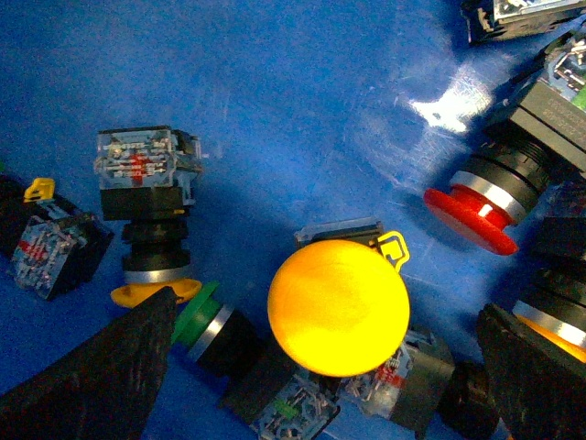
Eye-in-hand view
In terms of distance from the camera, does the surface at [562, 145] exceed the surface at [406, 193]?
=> no
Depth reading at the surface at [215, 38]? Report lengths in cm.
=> 17.1 centimetres
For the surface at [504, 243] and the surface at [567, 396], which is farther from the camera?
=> the surface at [504, 243]
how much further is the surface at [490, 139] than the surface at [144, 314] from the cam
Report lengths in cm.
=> 6.7 centimetres
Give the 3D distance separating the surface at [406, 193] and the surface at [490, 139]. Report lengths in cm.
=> 4.1 centimetres
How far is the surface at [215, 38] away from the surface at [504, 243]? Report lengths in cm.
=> 15.2 centimetres
